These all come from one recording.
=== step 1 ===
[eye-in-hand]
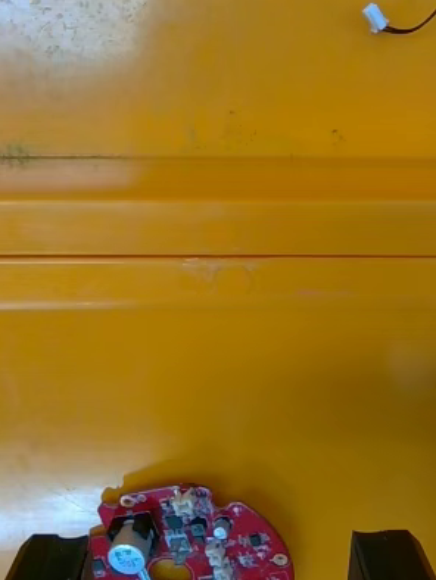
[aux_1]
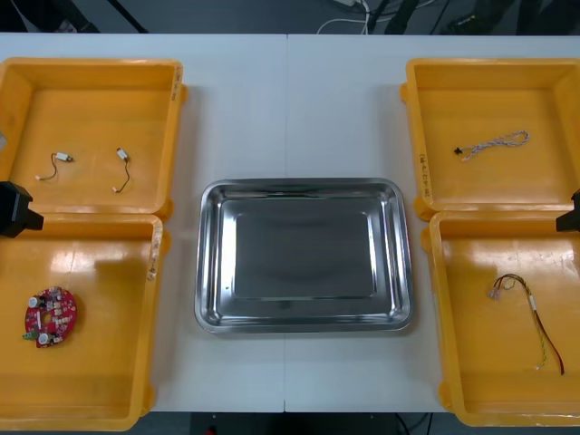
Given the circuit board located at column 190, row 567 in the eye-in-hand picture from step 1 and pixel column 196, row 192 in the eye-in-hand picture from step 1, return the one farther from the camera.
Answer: The circuit board located at column 190, row 567 in the eye-in-hand picture from step 1
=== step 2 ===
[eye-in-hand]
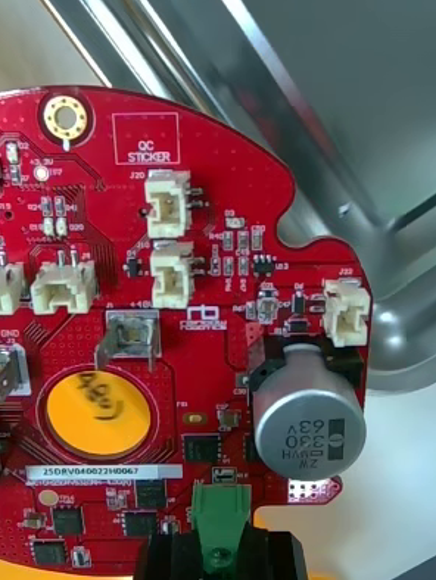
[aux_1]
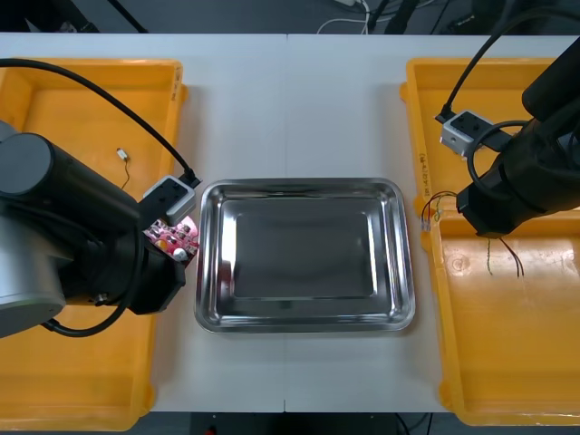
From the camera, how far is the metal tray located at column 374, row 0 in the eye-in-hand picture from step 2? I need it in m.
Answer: 0.214 meters
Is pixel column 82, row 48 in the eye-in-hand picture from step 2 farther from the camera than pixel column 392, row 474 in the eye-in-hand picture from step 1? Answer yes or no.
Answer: No
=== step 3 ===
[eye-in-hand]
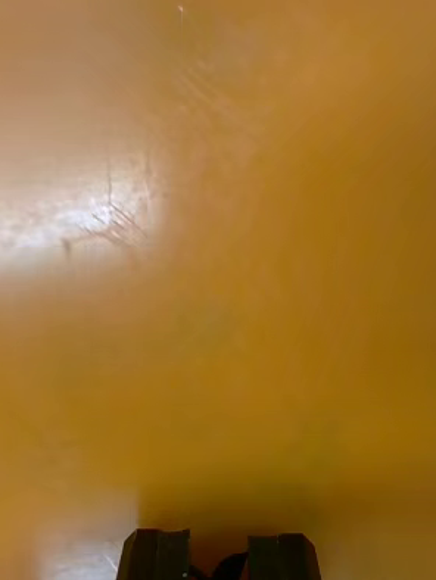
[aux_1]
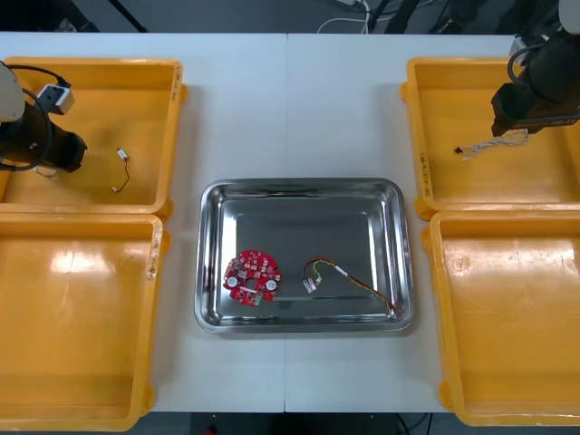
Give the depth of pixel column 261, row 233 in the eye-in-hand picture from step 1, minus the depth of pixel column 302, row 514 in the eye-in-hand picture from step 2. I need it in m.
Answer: -0.134 meters
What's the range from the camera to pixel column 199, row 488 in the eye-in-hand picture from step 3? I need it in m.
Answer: 0.102 meters
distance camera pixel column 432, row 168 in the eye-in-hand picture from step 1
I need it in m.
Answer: 0.207 meters
